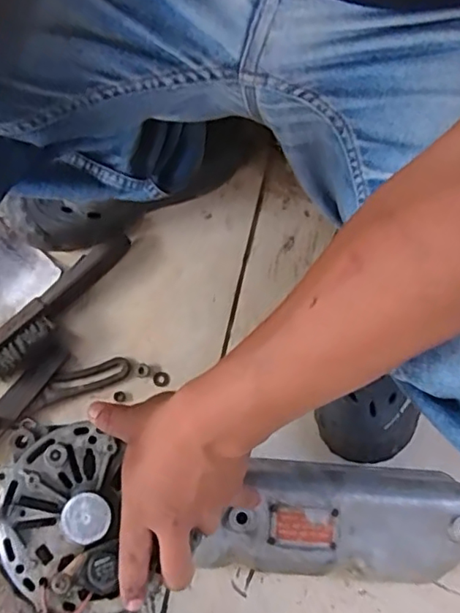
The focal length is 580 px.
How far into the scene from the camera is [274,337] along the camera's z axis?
290 millimetres

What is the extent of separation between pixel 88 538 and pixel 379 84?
0.355 metres

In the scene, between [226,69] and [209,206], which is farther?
[209,206]

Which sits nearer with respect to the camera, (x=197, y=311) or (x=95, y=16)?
(x=95, y=16)

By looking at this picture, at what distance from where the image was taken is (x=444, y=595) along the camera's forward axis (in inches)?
24.47

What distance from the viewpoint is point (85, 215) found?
664 mm

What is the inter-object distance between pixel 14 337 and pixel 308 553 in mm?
395

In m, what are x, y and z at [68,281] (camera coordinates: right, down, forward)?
(-0.187, -0.028, 0.671)

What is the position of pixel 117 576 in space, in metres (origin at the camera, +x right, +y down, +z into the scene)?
(-0.077, 0.185, 0.390)

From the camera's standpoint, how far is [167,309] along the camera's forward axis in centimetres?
68.6

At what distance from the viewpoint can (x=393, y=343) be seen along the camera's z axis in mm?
259

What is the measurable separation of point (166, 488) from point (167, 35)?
0.288 meters

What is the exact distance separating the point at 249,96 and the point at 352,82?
0.294 feet

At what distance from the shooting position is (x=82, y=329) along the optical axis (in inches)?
27.00

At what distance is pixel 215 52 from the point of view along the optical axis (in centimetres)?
38.6

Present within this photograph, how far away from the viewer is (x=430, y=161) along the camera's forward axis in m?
0.249

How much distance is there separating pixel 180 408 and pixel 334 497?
0.978 feet

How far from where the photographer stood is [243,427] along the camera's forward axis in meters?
0.319

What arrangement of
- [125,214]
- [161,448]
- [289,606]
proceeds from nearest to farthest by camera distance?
[161,448]
[289,606]
[125,214]

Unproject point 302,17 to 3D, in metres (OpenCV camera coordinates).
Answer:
(0.044, -0.176, 0.356)

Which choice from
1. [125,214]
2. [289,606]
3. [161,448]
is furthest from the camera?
[125,214]

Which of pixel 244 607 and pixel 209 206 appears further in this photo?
pixel 209 206

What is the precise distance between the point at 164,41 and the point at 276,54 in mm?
73
